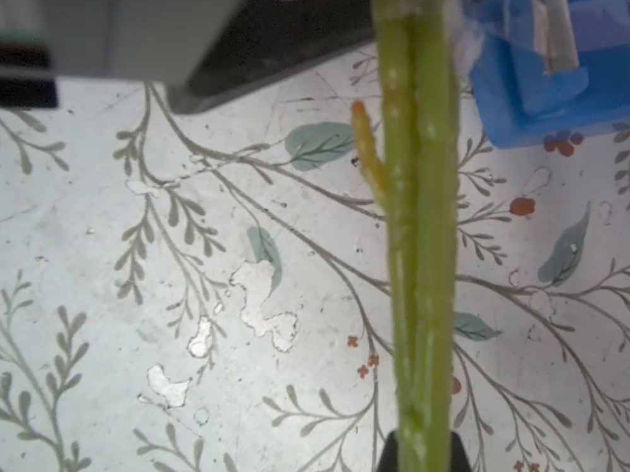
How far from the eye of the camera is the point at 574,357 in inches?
5.58

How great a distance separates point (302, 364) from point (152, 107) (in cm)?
9.3

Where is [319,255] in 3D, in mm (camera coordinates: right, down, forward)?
(3, 6, 150)

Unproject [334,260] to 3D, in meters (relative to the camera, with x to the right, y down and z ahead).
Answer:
(0.008, 0.007, 0.150)

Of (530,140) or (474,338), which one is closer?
(530,140)

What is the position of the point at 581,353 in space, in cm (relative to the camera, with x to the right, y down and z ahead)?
(9.9, 4.2, 14.1)

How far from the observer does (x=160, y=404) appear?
0.16 meters

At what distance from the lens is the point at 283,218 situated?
151mm

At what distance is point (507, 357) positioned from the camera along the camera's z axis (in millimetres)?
145

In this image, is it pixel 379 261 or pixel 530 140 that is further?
pixel 379 261

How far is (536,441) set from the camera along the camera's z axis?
0.478 ft

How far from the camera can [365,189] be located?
0.15m

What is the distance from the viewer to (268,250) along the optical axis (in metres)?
0.15

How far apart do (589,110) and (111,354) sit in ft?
0.54

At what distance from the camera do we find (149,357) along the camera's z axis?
0.522 feet

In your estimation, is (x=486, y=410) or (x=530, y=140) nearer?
(x=530, y=140)

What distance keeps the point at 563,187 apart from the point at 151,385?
155 mm

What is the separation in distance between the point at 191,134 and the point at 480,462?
5.78 inches

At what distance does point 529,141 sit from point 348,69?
6.5 centimetres

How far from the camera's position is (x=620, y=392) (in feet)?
0.46

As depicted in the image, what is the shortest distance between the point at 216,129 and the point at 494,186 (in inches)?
3.79
